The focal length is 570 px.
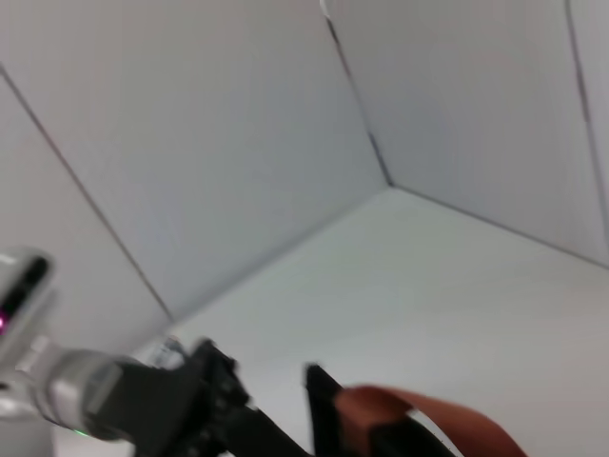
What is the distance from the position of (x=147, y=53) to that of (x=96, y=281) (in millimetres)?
305

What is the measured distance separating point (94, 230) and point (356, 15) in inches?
17.21

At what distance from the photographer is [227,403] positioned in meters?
0.329

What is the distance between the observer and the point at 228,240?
0.844m

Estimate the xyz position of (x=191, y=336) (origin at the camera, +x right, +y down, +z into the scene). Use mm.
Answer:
(-161, 145, 782)

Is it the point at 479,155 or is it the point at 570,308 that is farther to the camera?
the point at 479,155

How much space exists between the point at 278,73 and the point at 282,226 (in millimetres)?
222

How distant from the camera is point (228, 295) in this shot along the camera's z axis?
83.2 cm

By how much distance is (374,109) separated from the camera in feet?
2.716

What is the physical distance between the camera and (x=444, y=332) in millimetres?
601

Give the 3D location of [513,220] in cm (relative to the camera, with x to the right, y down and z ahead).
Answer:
(23.8, -1.1, 68.2)

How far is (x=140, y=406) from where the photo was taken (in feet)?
1.149

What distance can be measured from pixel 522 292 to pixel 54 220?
0.564m

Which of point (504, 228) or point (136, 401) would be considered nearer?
point (136, 401)

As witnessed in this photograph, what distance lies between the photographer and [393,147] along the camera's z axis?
0.837 m

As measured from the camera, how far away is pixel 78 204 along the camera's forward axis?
74.0 centimetres

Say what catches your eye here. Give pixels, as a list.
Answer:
- orange strap (466, 425)

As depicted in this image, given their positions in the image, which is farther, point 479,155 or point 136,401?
point 479,155
